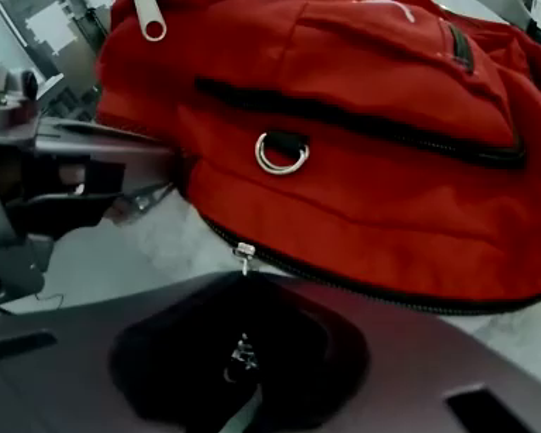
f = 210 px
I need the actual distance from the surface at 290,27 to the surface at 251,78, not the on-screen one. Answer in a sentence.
The distance separating the surface at 290,27 and the surface at 251,78 is roughly 36 mm.
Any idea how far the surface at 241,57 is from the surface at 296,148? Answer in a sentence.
The straight-line distance between the surface at 241,57 and the surface at 296,148 is 62 mm.
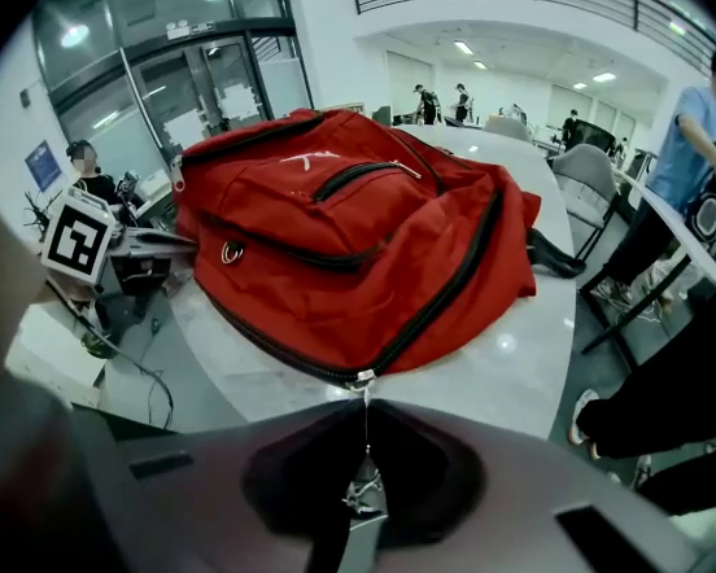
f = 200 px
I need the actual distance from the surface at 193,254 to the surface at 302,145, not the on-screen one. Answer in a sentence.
The distance separating the surface at 193,254 and the surface at 302,145 is roughly 204 mm.
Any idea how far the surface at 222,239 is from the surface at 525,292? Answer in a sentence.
The straight-line distance between the surface at 222,239 and the surface at 525,292 is 307 mm.
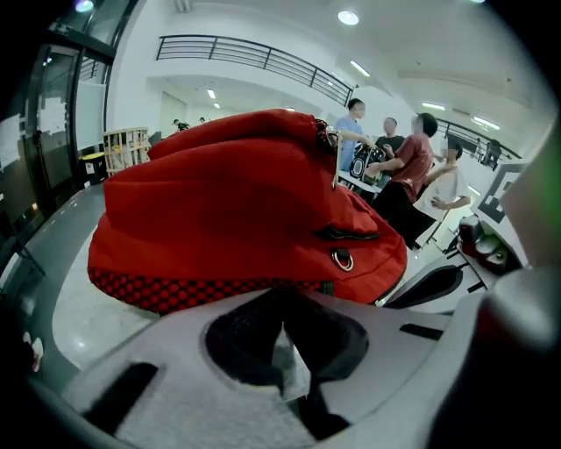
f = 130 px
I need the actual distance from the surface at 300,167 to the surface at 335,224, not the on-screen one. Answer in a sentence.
The distance separating the surface at 300,167 and the surface at 335,224 is roughly 69 mm.
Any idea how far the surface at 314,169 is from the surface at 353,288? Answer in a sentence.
The straight-line distance between the surface at 314,169 and the surface at 353,288 is 121 mm.
